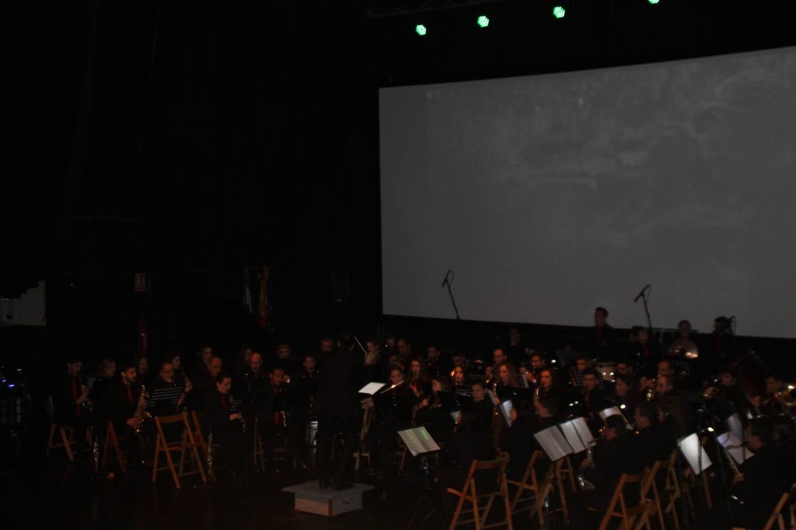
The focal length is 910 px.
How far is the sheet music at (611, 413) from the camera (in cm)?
843.0
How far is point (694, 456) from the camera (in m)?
7.602
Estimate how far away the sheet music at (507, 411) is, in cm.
913.3
